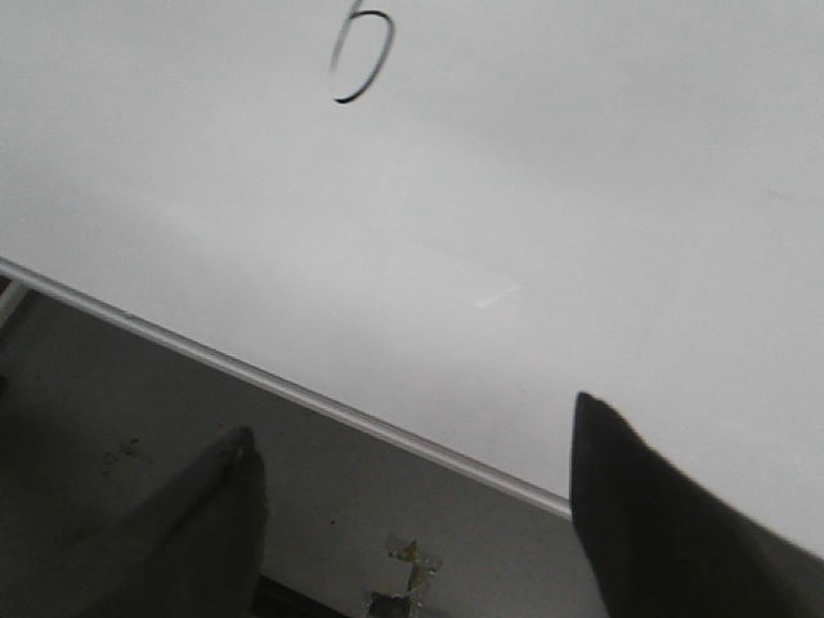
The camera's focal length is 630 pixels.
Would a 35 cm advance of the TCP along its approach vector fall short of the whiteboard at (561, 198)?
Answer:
No
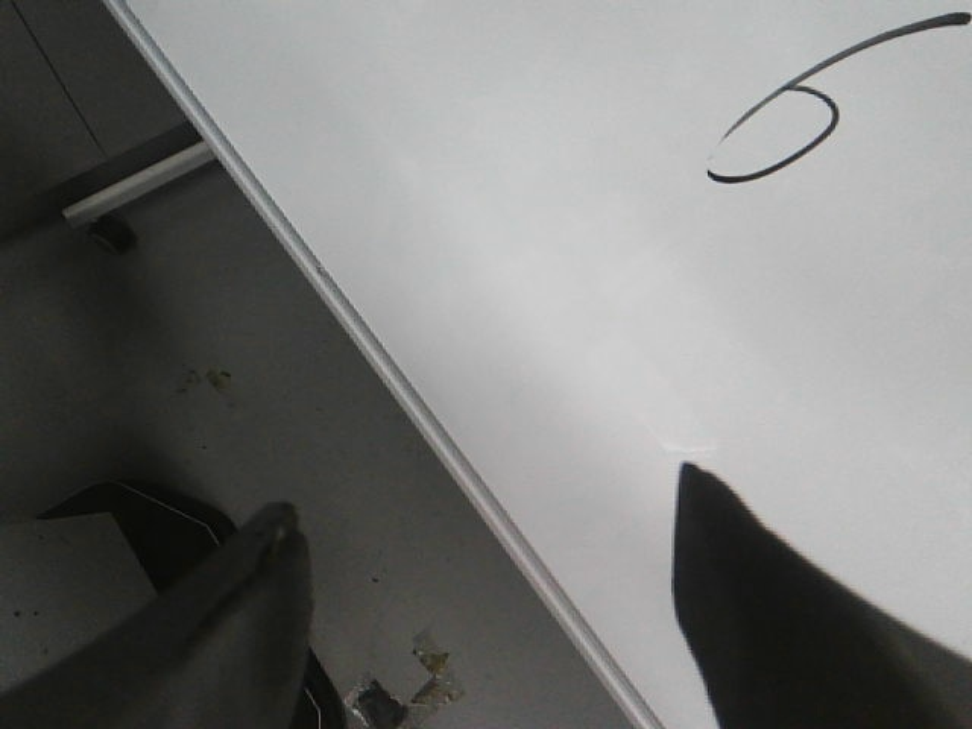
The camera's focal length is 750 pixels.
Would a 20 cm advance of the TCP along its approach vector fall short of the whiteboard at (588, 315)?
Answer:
Yes
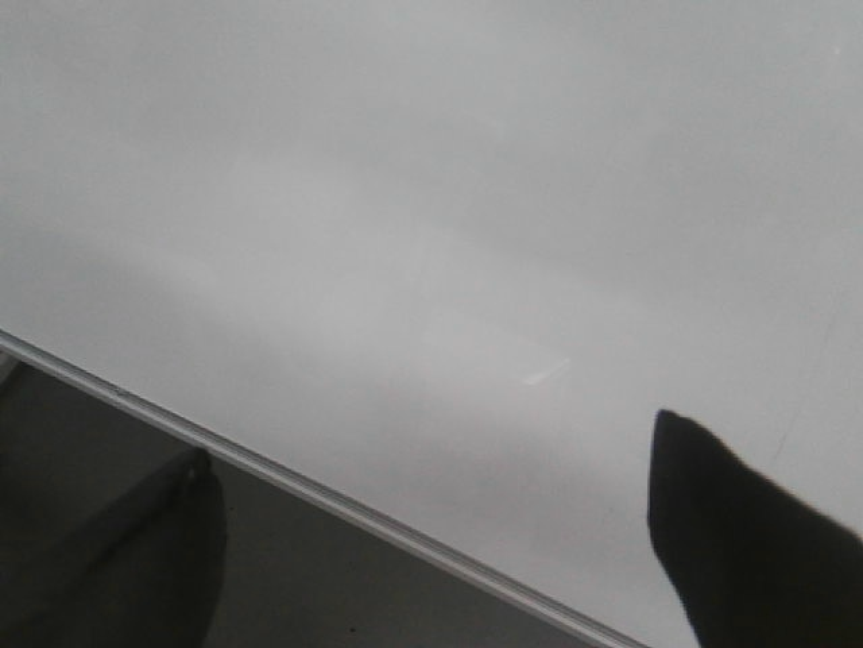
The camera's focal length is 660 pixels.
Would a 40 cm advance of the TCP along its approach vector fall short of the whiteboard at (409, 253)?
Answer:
No
